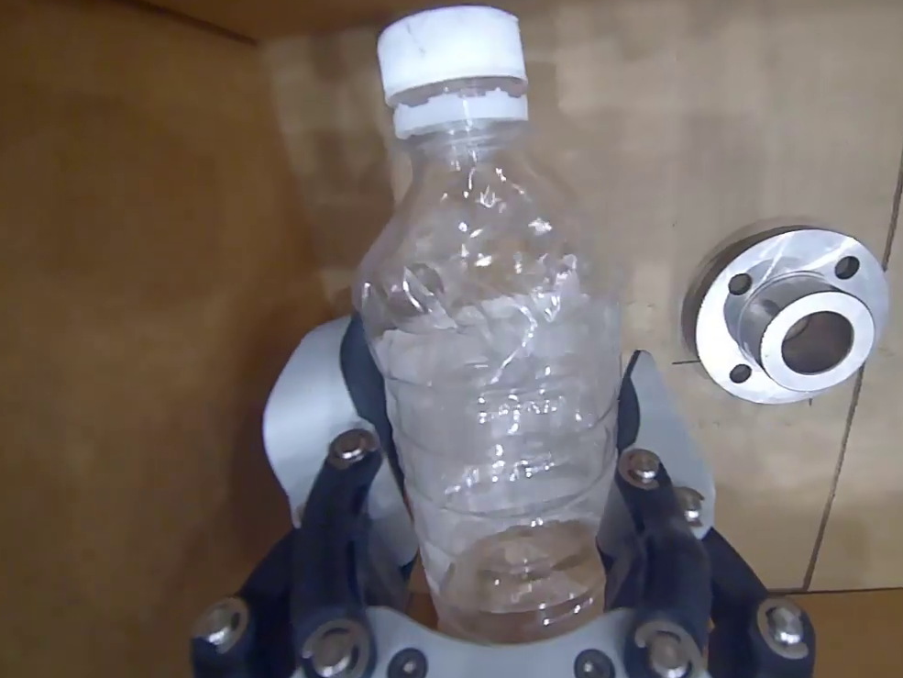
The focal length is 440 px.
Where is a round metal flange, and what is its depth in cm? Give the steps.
Position in the image: (766, 300)
Edge pixels: (703, 366), (880, 265)
Size in the image = sqrt((880 - 703)**2 + (366 - 265)**2) = 204 px
Actual size ~ 5.9 cm
Distance = focal length * actual size / size in the image = 440 * 5.9 / 204 = 12.7 cm
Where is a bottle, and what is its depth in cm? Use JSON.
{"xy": [486, 304], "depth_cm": 8.8}
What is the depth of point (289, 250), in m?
0.138
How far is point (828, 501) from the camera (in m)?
0.160
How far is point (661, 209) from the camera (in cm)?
12.8
